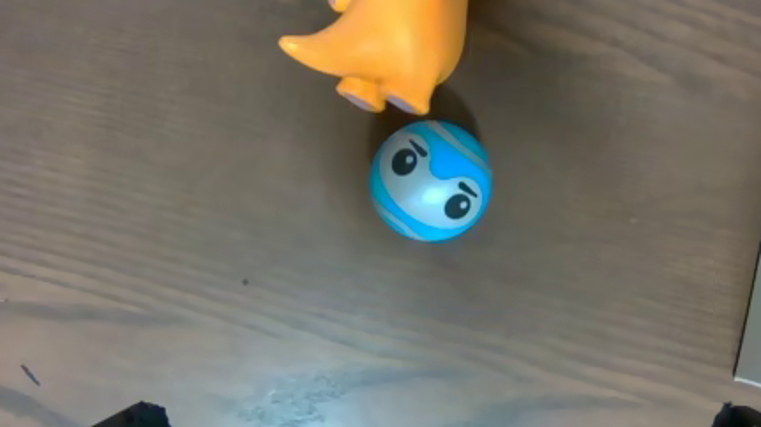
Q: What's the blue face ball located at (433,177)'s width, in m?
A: About 0.055 m.
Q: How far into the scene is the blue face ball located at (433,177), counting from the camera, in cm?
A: About 25.2 cm.
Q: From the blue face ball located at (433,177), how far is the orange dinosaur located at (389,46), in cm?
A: About 6.3 cm.
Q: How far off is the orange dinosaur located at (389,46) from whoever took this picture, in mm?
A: About 259 mm.
